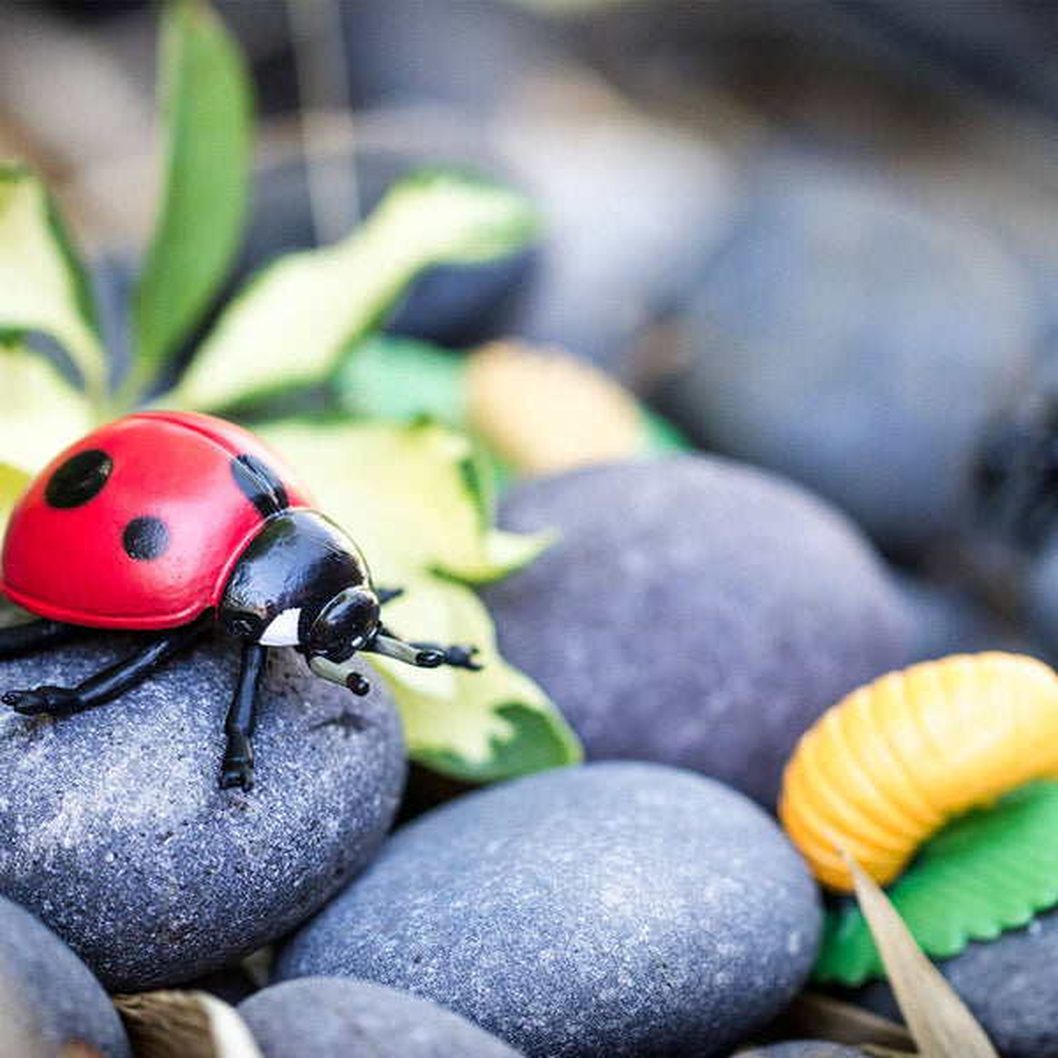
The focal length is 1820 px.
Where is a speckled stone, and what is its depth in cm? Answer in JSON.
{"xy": [695, 614], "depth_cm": 24.6}
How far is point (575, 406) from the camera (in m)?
0.327
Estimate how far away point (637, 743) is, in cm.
24.3
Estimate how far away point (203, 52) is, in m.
0.254
